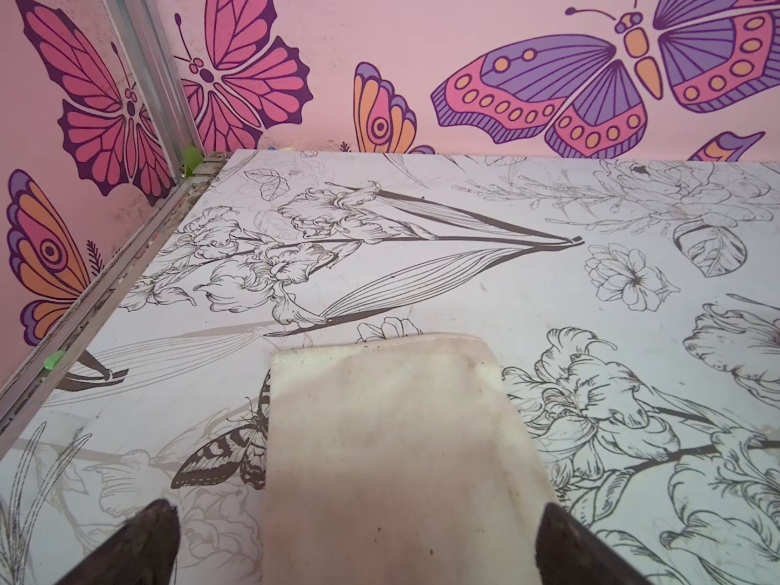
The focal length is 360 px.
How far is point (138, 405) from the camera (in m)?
0.206
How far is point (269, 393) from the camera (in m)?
0.207
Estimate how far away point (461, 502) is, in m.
0.154
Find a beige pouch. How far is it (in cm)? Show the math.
Pixel: (408, 495)
Edges: (265, 490), (552, 490)
Size in the image = 552 − 265 = 287 px
True size ≈ 12.6 cm
Distance = focal length × true size / size in the image = 360 × 12.6 / 287 = 15.8 cm
